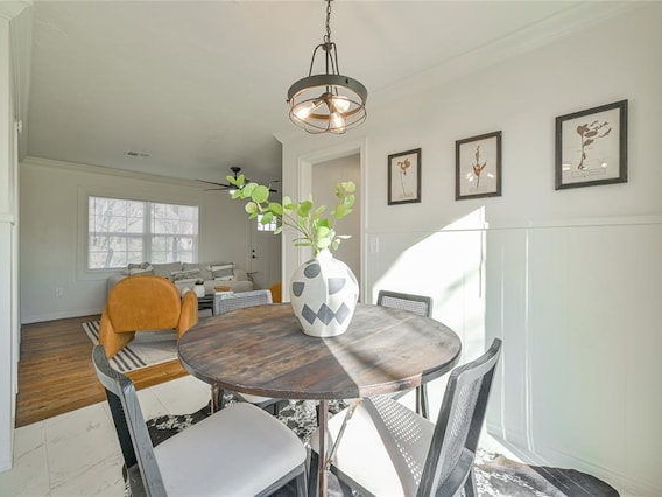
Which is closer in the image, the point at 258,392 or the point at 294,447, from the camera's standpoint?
the point at 258,392

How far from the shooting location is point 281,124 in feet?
10.4

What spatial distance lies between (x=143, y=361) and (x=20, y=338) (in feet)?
6.37

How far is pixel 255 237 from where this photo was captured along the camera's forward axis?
291 inches

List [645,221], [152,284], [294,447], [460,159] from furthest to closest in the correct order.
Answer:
[152,284], [460,159], [645,221], [294,447]

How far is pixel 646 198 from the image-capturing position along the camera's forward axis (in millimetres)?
1443

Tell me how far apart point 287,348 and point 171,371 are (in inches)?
89.1

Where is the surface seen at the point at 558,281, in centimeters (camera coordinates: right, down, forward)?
(122, 18, 168)

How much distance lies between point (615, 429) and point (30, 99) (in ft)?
15.3

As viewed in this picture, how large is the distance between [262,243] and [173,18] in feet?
19.8

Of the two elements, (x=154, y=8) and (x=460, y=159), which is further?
(x=460, y=159)

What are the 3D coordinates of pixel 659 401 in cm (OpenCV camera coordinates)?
(147, 69, 140)

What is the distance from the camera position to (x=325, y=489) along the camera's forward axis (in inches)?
37.1

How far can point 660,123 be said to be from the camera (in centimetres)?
141

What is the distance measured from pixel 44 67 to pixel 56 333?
3.39 metres

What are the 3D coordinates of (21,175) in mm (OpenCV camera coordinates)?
(-4513, -1061, 4485)

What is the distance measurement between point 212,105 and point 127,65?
711mm

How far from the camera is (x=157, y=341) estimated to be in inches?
143

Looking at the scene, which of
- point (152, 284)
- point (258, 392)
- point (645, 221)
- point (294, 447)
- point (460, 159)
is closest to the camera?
point (258, 392)

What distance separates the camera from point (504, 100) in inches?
74.1

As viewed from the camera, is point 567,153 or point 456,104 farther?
point 456,104

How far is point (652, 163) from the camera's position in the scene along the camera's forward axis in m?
1.43

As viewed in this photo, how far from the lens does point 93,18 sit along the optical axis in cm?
167
